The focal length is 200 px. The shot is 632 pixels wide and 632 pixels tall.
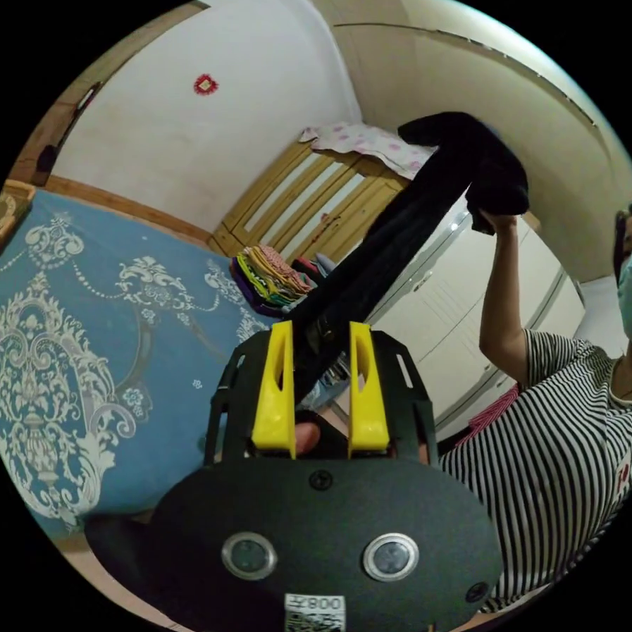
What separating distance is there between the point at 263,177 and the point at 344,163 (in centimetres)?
132.0

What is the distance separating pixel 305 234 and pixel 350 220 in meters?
0.587

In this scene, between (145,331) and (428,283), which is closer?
(145,331)

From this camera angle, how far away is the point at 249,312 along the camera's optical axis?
104.2 cm

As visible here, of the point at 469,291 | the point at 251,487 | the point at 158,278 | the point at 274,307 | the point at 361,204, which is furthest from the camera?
the point at 361,204

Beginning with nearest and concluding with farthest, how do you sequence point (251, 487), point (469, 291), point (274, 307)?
point (251, 487) → point (274, 307) → point (469, 291)

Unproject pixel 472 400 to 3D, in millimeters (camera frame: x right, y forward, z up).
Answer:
(1544, 1470, -801)

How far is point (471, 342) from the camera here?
1.557 m

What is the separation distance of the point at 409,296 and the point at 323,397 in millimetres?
1393

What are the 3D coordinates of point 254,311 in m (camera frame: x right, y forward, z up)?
(-0.347, 1.096, 0.027)

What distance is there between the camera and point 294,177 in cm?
262.9

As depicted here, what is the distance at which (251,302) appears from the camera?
1.109m

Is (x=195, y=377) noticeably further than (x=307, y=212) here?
No

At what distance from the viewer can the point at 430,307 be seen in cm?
175.2

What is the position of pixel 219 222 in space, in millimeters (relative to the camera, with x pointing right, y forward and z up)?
(-1666, 3031, 1632)

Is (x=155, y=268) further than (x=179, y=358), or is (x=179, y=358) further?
(x=155, y=268)

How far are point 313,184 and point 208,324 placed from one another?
2.659 m

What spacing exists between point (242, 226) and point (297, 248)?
1.176 metres

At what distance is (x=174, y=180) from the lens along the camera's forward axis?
1950 millimetres

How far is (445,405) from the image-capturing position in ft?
5.116

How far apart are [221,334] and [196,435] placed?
43.3 centimetres

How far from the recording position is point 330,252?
7.325 feet

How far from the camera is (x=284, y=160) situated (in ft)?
8.893
